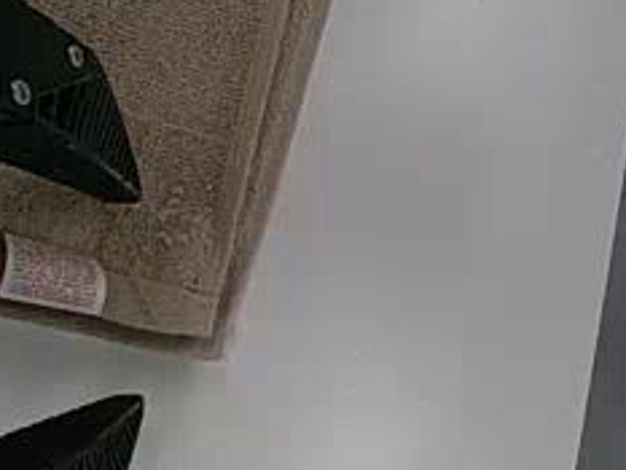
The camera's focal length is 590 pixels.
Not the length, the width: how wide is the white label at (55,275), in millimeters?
17 mm
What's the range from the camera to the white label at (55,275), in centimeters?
16.3 cm
